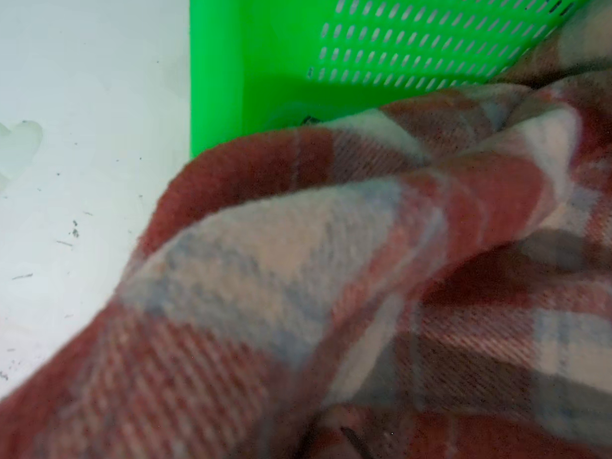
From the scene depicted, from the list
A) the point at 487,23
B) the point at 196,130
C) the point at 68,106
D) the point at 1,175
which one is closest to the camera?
the point at 196,130

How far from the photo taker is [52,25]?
184mm

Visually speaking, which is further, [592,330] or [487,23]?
[487,23]

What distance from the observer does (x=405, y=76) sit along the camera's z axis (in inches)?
8.56

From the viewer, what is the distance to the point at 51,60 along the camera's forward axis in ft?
0.586

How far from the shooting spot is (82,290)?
0.154m

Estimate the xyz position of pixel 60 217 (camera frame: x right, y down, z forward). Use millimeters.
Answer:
(-131, -6, 159)

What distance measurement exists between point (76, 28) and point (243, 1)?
13.7 centimetres

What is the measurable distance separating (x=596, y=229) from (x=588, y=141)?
32 mm

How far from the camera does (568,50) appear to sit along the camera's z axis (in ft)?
0.646

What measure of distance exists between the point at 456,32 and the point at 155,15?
0.575 feet

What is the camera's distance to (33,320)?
0.469 feet

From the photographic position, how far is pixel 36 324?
14.3 centimetres

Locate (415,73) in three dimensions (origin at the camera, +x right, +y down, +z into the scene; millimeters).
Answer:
(61, -85, 217)

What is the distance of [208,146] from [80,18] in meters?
0.175

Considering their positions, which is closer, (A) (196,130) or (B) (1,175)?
(A) (196,130)

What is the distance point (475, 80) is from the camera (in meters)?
0.230

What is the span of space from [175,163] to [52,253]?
0.080 meters

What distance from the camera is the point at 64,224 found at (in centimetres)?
15.9

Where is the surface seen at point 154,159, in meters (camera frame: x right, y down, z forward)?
(-0.088, -0.038, 0.184)

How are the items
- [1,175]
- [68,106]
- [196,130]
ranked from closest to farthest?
[196,130] → [1,175] → [68,106]

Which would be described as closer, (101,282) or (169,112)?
(101,282)

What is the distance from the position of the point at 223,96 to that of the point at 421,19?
5.26 inches
